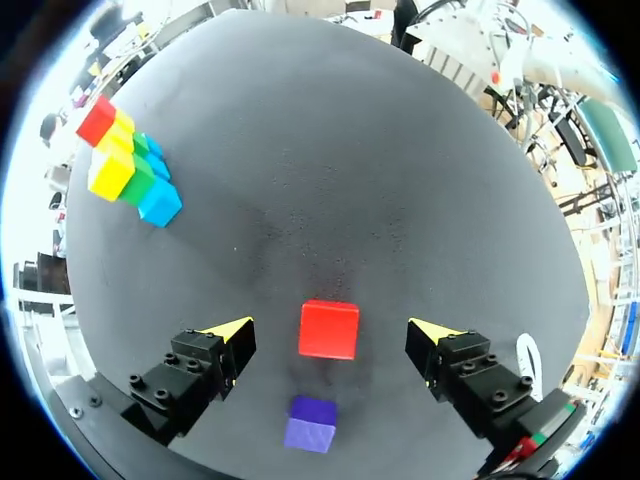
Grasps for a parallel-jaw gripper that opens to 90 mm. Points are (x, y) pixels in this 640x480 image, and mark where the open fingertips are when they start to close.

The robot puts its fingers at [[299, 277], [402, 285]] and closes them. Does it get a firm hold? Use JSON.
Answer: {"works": false, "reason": "misses"}

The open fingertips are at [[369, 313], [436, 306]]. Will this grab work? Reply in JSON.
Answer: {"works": false, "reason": "misses"}

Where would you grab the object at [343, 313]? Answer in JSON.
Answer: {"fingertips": [[289, 320], [371, 325]]}

